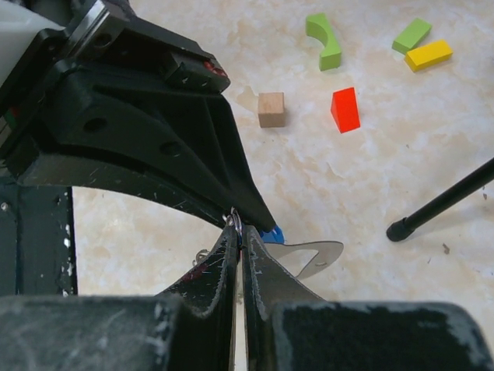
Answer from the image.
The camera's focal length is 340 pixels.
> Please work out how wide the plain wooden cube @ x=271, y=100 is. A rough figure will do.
About 3 cm.
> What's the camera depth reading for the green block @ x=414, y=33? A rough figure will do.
About 43 cm.
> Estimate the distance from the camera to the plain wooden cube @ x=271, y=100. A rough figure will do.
About 39 cm.
